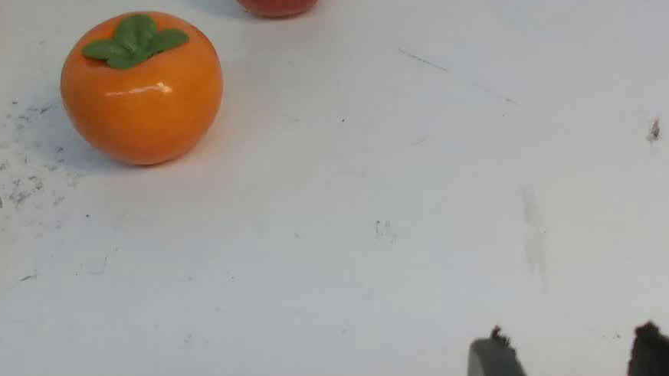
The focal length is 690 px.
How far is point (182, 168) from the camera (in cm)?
37.2
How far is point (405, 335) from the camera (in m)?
0.277
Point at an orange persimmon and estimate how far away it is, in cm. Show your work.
Position in the image: (140, 73)
Endpoints: (75, 45), (209, 125)
Apparent size = sqrt((209 - 75)**2 + (125 - 45)**2) = 156 px
Physical size ~ 8.1 cm
Distance from the camera = focal length * physical size / apparent size = 690 * 8.1 / 156 = 35.8 cm
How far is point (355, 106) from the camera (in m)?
0.400
